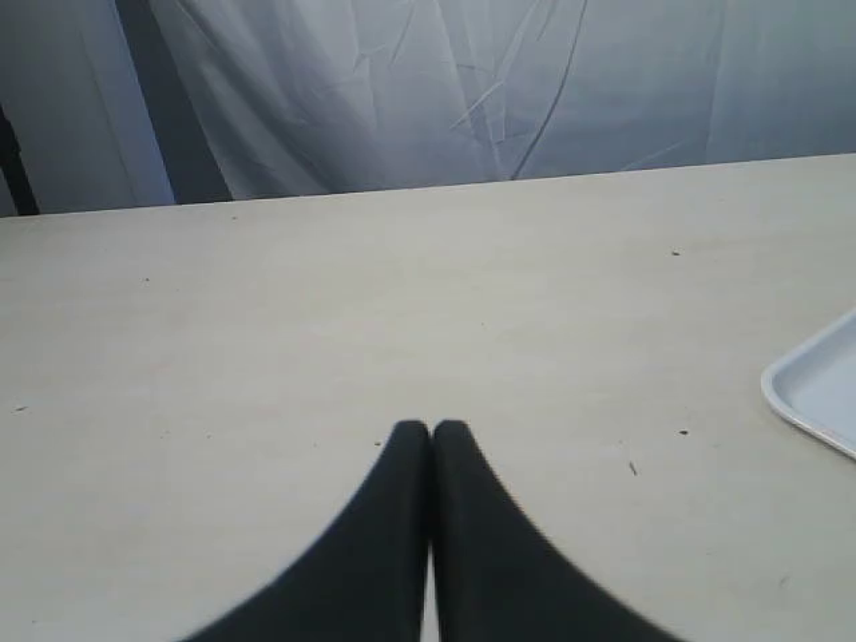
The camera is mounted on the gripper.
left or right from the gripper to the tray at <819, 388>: Right
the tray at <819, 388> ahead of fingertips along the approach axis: 24.6 cm
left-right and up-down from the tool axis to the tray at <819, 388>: 23.0 cm right and 11.9 cm down
